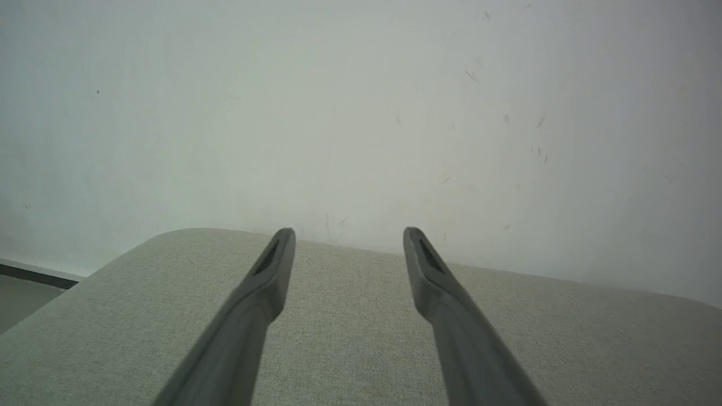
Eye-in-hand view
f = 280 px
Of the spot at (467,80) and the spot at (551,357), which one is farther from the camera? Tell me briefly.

Looks like the spot at (467,80).

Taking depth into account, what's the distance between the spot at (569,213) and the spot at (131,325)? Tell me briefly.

Approximately 756 millimetres.

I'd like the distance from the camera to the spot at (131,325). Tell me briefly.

That's 289 millimetres.

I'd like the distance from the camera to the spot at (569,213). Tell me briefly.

It's roughly 575 millimetres from the lens.

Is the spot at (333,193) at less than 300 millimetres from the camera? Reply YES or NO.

NO

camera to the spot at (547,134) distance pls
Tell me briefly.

522 millimetres.

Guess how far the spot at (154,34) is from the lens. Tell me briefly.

Maybe 529 millimetres.

